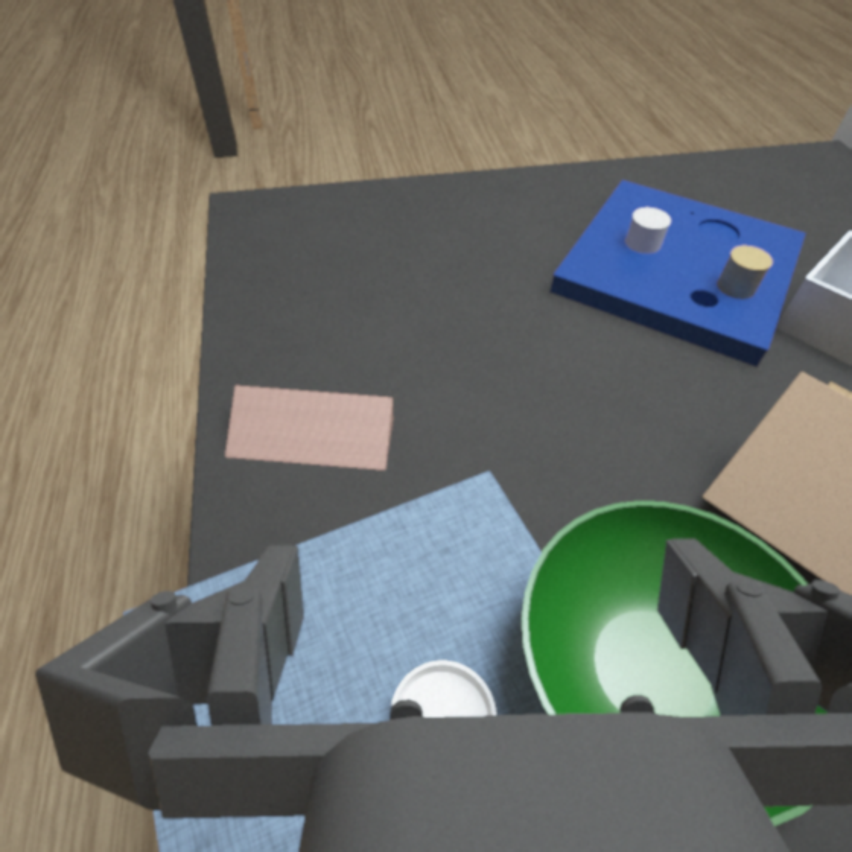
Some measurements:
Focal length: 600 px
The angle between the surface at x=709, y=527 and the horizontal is 73 degrees.
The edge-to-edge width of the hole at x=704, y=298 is 2.7 cm.
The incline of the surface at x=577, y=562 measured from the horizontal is 54 degrees.
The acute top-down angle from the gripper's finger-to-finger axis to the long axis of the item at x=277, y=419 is 6 degrees.
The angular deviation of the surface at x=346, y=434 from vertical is 61 degrees.
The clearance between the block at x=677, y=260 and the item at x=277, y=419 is 23.0 cm.
